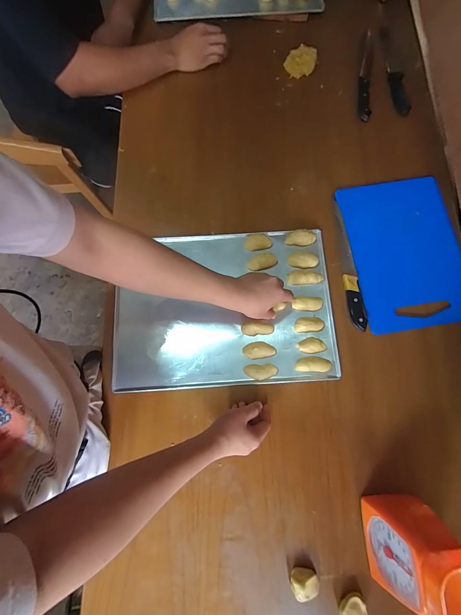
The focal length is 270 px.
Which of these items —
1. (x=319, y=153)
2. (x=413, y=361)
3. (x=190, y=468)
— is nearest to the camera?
(x=190, y=468)

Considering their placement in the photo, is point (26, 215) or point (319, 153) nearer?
point (26, 215)

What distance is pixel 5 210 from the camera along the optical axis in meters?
0.233

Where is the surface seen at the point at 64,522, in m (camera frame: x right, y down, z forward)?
(-0.163, 0.211, 0.267)

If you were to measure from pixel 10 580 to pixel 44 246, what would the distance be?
27.8 cm

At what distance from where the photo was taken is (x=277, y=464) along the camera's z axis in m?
0.511

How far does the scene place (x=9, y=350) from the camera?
0.259m

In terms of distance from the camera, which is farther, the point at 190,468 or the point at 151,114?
the point at 151,114

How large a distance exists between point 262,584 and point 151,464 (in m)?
0.335

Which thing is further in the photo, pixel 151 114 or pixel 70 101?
pixel 70 101

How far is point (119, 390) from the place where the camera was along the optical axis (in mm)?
534

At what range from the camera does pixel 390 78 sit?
678 millimetres

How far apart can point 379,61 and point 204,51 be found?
18.04 inches

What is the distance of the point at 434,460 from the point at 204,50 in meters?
1.048

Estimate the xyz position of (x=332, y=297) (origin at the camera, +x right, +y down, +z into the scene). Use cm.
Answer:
(21.9, -2.1, 58.3)

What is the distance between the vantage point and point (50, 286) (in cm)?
132.6

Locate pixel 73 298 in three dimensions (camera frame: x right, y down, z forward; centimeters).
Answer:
(-76.6, -4.6, 132.6)

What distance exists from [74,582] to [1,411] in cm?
16.8

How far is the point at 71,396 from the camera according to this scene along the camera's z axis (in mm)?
375

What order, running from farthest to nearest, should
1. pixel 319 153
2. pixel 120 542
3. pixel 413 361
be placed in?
pixel 319 153 > pixel 413 361 > pixel 120 542

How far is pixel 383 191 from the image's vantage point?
0.619 m

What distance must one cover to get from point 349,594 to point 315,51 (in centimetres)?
112.8

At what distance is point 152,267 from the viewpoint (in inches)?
14.57
